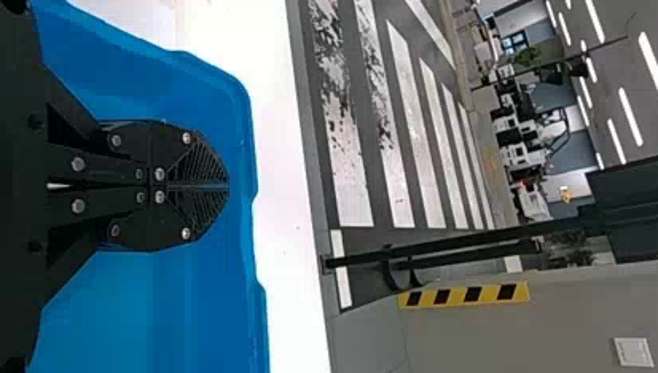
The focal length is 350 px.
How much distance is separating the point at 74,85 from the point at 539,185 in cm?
797.0

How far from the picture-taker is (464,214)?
431.9 cm

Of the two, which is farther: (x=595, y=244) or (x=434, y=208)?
(x=595, y=244)

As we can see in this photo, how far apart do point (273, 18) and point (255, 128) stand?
8.66 inches

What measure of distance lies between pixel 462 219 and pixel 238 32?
4.180 metres

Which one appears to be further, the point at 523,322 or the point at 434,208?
the point at 434,208

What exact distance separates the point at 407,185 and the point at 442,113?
6.964 feet

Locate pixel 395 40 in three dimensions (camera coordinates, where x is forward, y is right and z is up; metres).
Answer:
(3.758, 0.735, 1.602)

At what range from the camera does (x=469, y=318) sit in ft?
6.631

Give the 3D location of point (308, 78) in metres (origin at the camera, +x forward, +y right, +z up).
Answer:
(2.093, -0.125, 0.652)

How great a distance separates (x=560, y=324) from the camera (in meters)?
1.743

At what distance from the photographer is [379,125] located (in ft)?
9.258

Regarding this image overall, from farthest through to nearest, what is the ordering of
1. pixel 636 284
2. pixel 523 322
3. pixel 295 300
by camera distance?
pixel 523 322
pixel 636 284
pixel 295 300

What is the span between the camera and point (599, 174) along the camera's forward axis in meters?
1.224

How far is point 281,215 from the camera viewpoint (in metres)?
0.462

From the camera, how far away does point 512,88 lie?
7.084 meters

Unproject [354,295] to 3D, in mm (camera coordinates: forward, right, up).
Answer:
(1929, 143, -609)

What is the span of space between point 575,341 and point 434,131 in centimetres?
280.7

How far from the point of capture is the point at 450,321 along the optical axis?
6.835 ft

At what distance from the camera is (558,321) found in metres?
1.751

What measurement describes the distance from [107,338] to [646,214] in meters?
1.422

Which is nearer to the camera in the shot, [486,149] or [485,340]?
[485,340]

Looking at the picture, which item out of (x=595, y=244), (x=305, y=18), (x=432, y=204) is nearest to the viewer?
(x=305, y=18)
